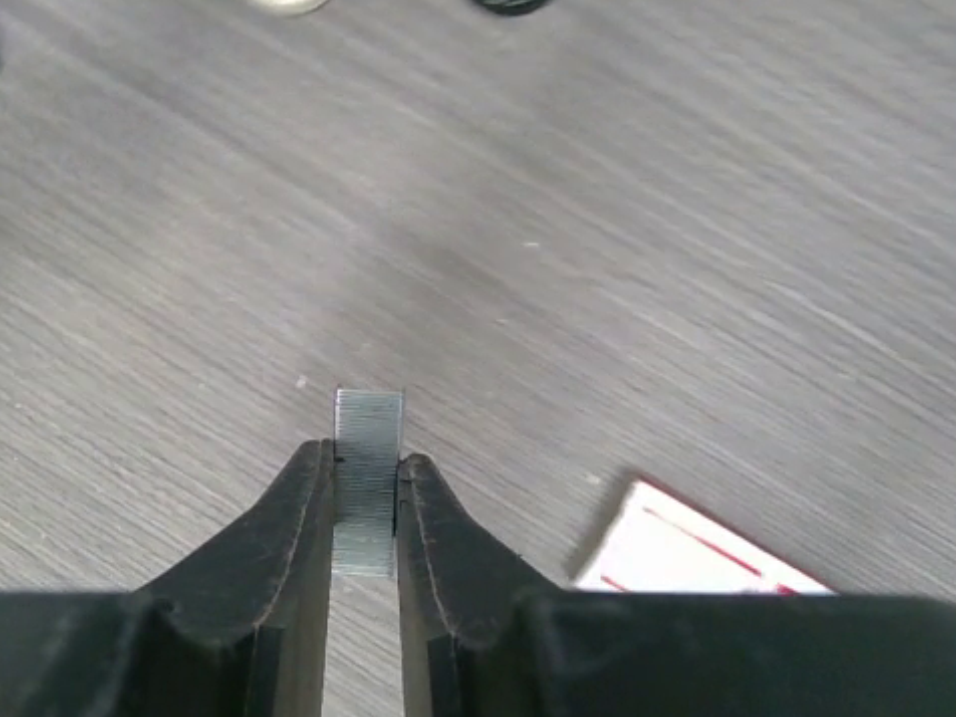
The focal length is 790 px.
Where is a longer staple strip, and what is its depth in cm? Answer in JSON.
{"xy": [368, 416], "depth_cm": 14.6}
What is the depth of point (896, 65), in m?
0.24
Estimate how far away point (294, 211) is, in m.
0.25
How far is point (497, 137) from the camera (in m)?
0.24
